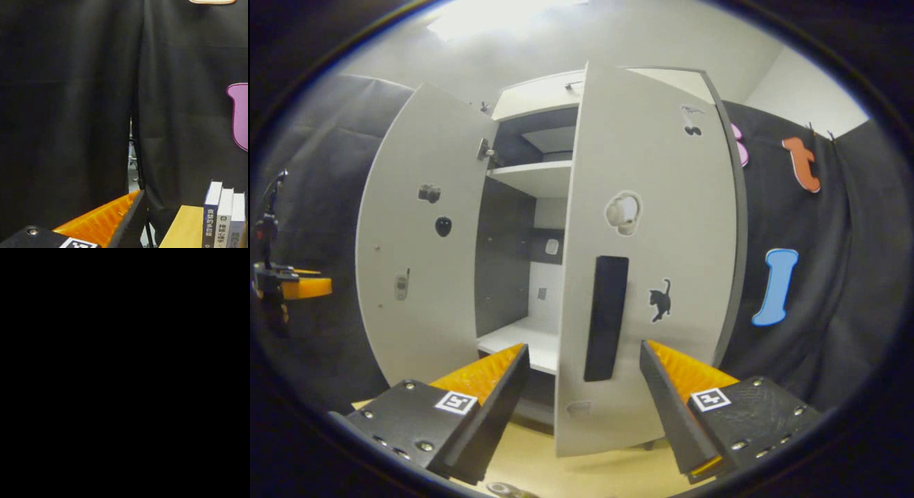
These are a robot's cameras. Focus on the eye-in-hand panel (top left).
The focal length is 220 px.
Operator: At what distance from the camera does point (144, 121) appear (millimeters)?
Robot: Depth: 775 mm.
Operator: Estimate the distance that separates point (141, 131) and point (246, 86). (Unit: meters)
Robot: Just about 0.411 m.
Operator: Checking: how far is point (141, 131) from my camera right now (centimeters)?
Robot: About 78.6 cm.
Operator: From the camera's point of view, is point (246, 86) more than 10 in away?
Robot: Yes
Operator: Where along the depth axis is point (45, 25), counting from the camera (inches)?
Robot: Estimated at 15.4 in.
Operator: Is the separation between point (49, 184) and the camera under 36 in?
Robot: Yes
